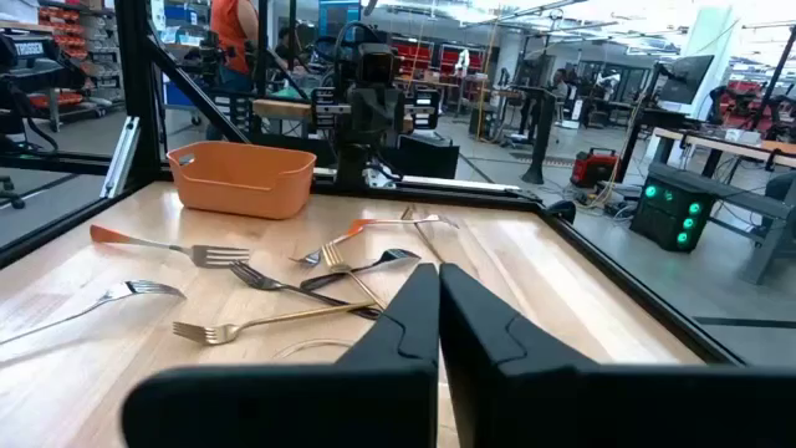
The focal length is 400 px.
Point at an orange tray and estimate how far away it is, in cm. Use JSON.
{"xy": [222, 162], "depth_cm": 70.5}
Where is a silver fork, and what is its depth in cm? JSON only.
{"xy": [139, 286], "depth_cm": 36.6}
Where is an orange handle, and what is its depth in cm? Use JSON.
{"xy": [103, 235], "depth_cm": 48.1}
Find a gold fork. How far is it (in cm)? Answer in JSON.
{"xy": [336, 263], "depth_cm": 49.9}
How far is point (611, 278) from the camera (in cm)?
55.8
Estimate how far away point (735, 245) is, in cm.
365.8
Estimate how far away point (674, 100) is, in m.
3.93
